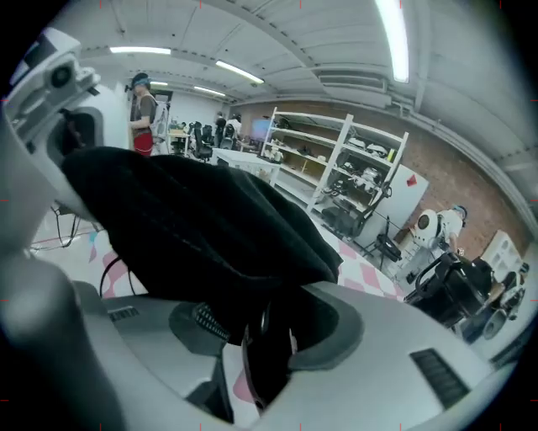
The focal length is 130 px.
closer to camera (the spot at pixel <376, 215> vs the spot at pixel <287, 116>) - The spot at pixel <376, 215>
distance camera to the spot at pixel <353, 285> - 0.24 meters
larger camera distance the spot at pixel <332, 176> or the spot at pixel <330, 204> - The spot at pixel <330, 204>
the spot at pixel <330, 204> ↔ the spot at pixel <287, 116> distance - 2.40 meters
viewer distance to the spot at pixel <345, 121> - 1.70 meters
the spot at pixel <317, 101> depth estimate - 2.49 meters
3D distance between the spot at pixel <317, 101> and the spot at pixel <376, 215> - 3.05 meters
